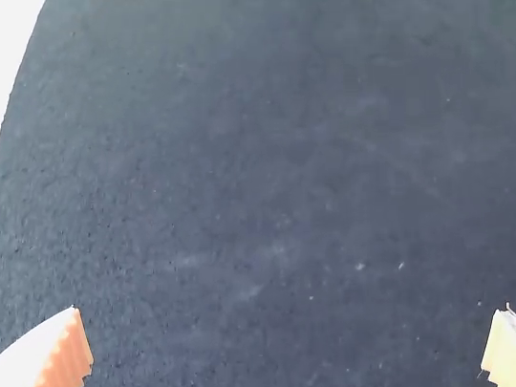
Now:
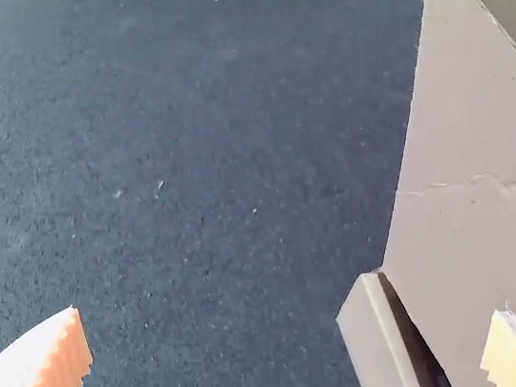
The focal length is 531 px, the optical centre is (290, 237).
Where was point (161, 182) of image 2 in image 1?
[401, 263]
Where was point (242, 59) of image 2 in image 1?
[474, 162]
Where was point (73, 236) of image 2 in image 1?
[310, 298]
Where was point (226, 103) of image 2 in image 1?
[461, 202]
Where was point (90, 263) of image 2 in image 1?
[325, 326]
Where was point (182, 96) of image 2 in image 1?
[421, 187]
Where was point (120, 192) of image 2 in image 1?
[362, 265]
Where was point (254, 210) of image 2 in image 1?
[479, 303]
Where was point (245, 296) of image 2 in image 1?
[463, 377]
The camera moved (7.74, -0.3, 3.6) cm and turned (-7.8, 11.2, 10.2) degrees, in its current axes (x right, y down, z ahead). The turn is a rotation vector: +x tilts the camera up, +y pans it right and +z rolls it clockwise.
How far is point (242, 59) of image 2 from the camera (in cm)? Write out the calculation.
Same point in image 1: (474, 162)
Lens distortion: too large to triangulate
Depth by eye ≈ 32.9 cm
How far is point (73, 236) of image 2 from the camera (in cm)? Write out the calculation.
Same point in image 1: (310, 298)
Lens distortion: too large to triangulate
Depth by eye ≈ 28.2 cm
